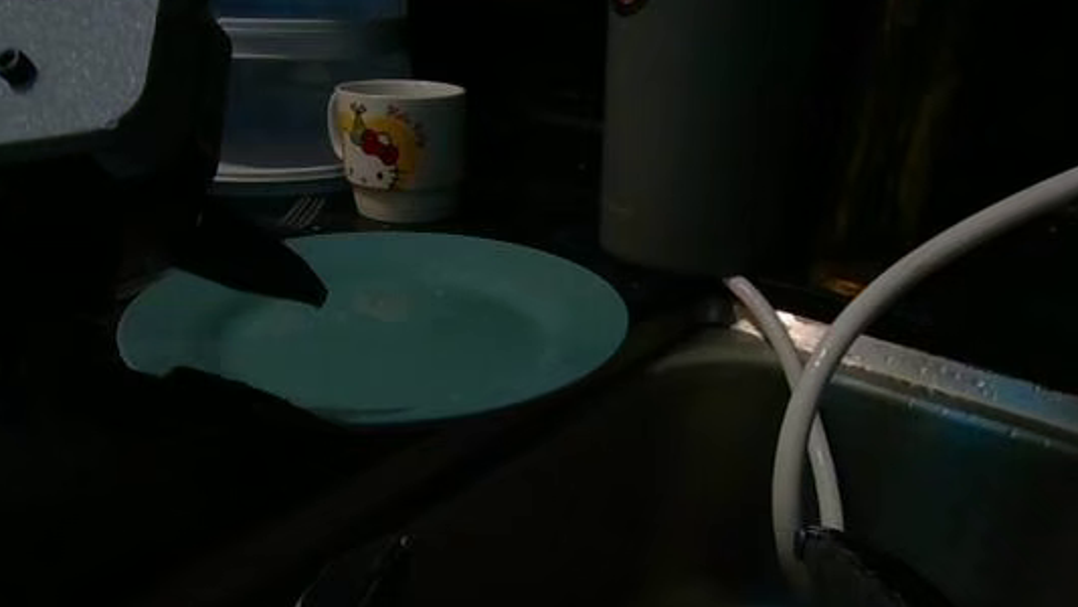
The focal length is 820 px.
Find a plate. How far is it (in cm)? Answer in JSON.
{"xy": [437, 328], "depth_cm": 40.8}
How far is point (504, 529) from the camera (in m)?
0.376
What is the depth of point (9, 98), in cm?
17.0
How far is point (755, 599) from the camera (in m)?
0.517
